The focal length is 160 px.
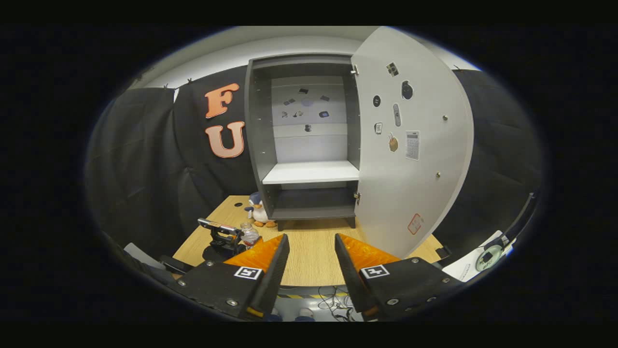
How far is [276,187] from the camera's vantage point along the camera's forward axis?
855 millimetres

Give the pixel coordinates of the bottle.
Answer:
[249,236]

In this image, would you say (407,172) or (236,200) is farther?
(236,200)

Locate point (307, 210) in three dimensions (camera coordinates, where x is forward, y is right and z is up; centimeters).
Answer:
(76.0, -1.2, -18.9)

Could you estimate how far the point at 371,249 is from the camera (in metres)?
0.105

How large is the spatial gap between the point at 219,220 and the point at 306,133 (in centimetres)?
80.2

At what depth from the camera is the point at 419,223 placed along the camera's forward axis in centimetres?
19.9

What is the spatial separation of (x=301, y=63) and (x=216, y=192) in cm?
117.8

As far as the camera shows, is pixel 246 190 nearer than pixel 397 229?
No

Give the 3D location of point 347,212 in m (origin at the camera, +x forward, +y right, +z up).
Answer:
(0.715, 0.183, -0.193)

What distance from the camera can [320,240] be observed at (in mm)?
658

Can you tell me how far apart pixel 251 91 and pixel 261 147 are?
0.879 feet

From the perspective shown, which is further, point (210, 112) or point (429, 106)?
point (210, 112)

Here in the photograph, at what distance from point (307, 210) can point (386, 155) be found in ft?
1.755

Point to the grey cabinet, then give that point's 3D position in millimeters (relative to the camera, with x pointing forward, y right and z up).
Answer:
(309,171), at (702, -2, 31)

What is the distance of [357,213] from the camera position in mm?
652

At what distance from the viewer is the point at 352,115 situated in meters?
0.629

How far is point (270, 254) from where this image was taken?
4.14 inches

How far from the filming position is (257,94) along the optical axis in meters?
0.495
